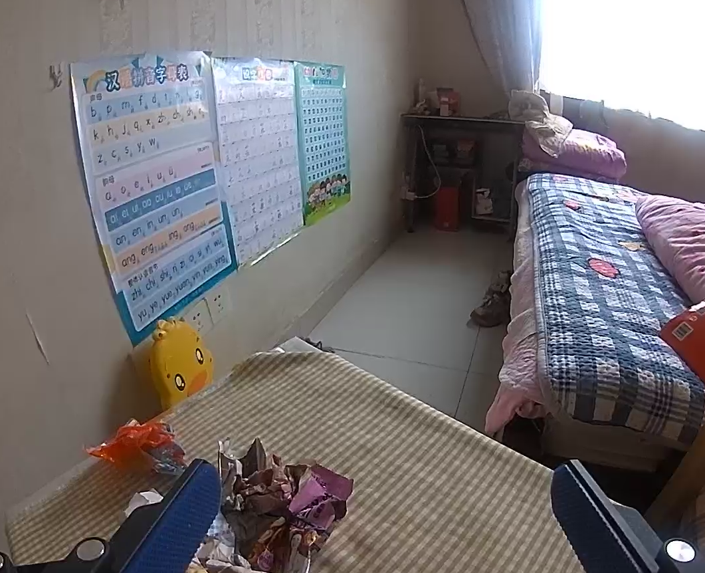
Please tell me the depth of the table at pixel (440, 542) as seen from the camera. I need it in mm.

316 millimetres

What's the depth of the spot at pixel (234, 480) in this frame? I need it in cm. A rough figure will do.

37 centimetres

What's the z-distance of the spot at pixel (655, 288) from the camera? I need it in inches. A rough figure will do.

27 inches

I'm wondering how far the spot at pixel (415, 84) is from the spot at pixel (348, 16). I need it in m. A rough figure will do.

1.07 metres

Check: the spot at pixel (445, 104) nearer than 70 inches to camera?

no

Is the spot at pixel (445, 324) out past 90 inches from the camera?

no

